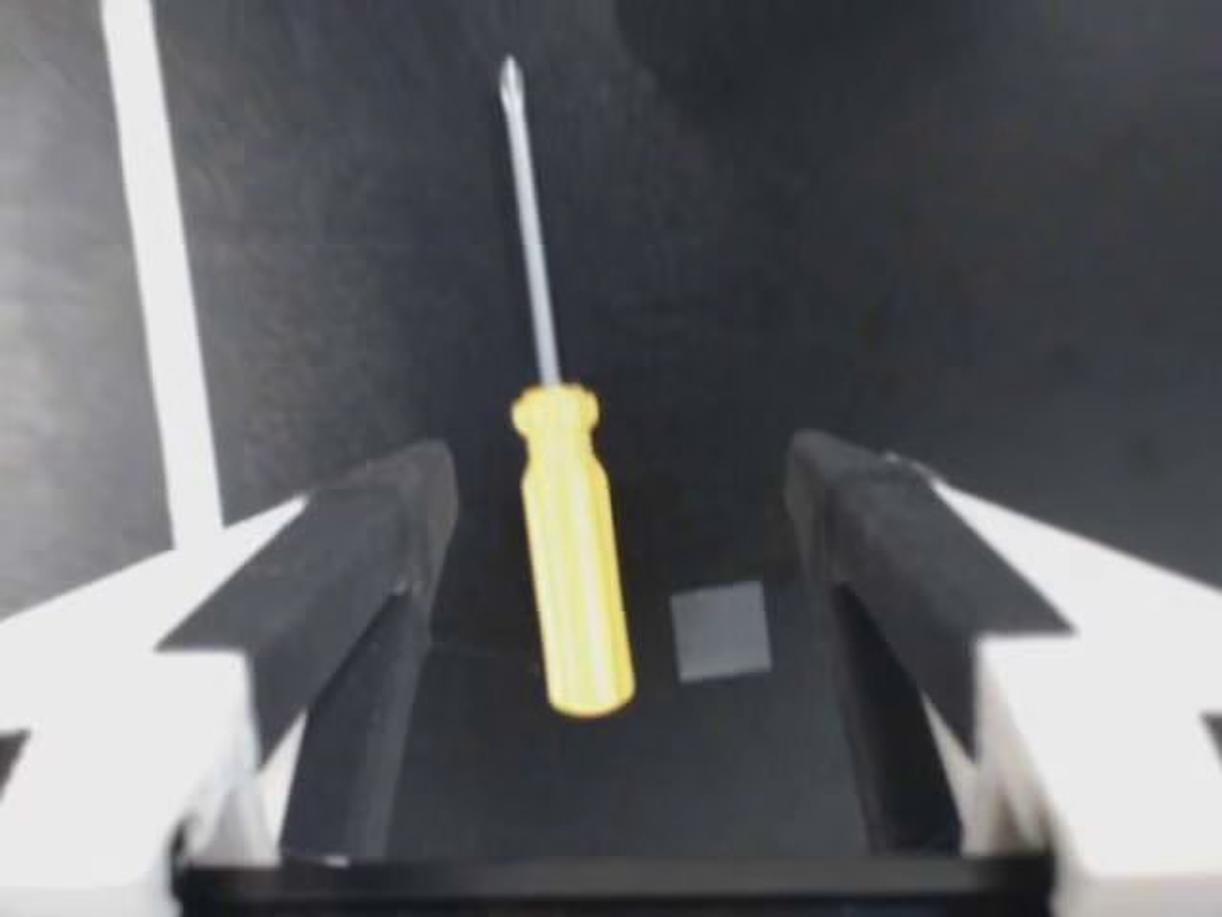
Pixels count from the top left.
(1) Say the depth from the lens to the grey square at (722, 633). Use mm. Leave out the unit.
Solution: 271
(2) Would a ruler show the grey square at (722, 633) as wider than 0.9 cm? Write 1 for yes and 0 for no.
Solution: 1
